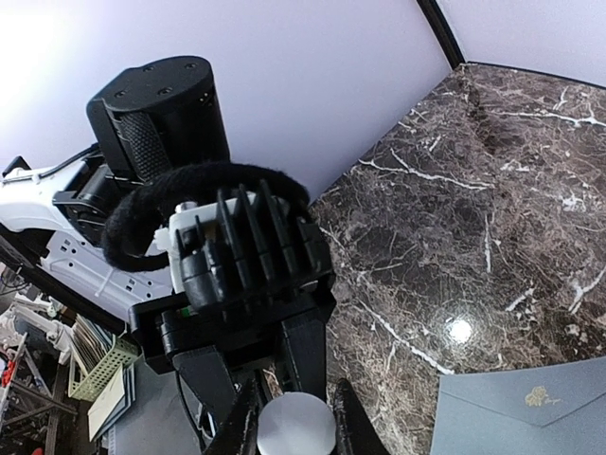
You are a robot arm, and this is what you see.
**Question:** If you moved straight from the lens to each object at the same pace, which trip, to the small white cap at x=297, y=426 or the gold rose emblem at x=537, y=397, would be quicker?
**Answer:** the small white cap

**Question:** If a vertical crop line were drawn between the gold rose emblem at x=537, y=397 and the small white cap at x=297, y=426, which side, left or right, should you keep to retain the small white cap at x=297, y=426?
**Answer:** left

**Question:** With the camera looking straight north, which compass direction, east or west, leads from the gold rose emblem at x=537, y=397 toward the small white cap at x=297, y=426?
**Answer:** west

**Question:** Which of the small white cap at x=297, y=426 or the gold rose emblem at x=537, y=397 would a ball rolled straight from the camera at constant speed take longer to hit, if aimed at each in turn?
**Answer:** the gold rose emblem

